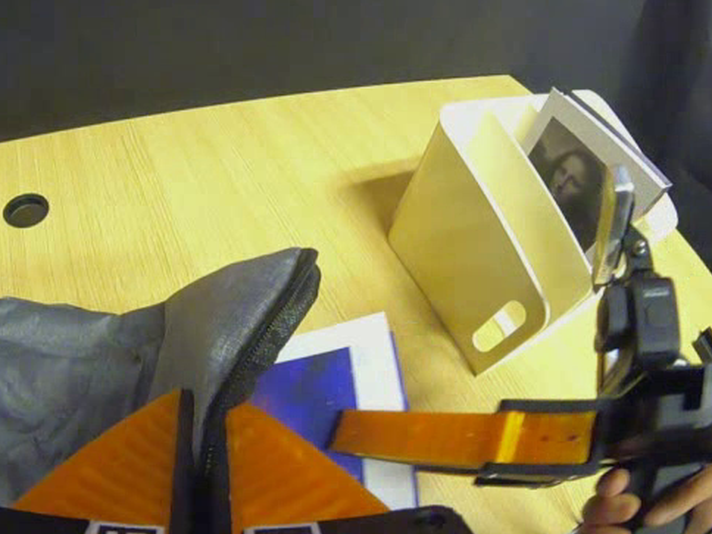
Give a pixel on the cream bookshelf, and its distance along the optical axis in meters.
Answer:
(483, 231), 0.436 meters

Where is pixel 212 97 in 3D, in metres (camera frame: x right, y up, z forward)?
(-0.197, 0.277, 0.612)

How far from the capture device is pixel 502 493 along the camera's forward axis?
0.415 metres

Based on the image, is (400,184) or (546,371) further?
(400,184)

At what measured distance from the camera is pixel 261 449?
11.2cm

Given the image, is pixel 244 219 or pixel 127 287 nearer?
pixel 127 287

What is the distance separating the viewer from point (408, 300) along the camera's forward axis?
1.723 ft

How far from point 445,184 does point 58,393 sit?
0.412 m

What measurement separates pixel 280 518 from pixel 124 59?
1.893 feet

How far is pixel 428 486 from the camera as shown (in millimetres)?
402

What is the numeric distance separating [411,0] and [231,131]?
0.374 metres

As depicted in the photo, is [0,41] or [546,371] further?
[546,371]

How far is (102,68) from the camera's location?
0.460 meters

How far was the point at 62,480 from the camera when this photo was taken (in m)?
0.081

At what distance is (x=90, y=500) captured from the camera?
77mm

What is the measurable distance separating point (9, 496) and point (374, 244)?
46.9cm

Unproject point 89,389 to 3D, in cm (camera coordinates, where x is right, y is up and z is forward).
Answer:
(-20.3, -12.0, 32.3)

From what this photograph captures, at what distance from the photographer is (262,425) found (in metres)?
0.124
